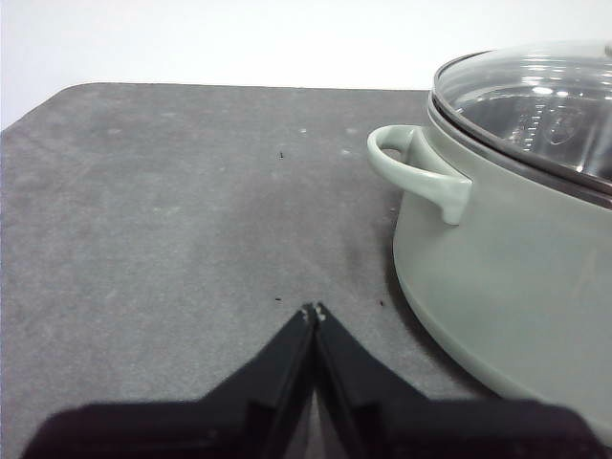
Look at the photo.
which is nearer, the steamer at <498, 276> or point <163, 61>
The steamer at <498, 276> sits closer.
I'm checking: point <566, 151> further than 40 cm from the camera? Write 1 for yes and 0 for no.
0
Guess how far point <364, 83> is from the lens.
I'd estimate 76.1 cm.
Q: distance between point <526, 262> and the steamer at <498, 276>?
Somewhere around 1.7 cm.
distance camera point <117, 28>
69.2 cm, roughly.
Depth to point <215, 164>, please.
Its depth is about 48.0 cm.
